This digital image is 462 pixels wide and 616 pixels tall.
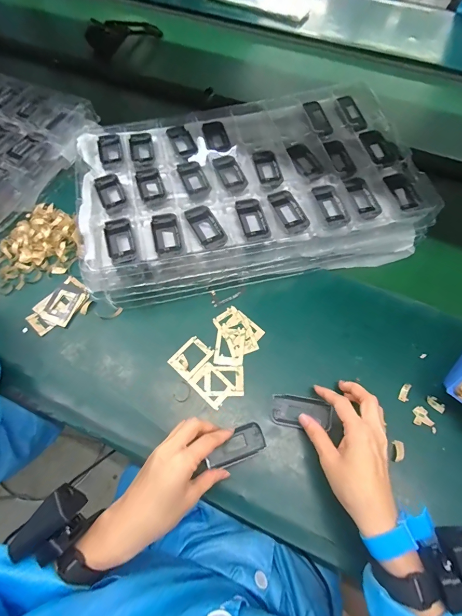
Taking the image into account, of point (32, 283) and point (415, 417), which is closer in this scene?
point (415, 417)

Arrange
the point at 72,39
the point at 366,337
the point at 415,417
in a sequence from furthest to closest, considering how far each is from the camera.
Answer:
the point at 72,39 → the point at 366,337 → the point at 415,417

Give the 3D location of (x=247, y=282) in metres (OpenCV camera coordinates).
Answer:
(0.025, -0.038, 0.485)

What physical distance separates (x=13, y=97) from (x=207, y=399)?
26.12 inches

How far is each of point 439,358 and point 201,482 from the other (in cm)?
35.4

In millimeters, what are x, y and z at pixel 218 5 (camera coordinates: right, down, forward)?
(-34, -850, 895)

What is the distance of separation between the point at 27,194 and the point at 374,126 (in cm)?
58.9

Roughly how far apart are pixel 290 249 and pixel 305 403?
0.212 metres

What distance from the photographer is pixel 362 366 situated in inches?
17.28

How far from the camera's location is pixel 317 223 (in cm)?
44.9

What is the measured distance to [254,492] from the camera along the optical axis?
1.228 feet

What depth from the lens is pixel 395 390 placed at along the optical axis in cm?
42.1

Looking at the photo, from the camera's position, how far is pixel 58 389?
1.394 feet

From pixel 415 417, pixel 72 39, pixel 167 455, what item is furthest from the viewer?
pixel 72 39

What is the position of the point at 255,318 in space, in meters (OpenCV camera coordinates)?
(0.035, 0.016, 0.463)

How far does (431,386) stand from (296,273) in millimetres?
240

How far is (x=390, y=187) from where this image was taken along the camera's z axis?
1.594 feet

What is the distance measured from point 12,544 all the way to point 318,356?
0.388 meters

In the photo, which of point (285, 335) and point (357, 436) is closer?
point (357, 436)

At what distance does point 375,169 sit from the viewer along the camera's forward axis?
48.7 centimetres

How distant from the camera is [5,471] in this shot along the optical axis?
23.46 inches

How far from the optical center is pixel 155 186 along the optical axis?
18.90 inches
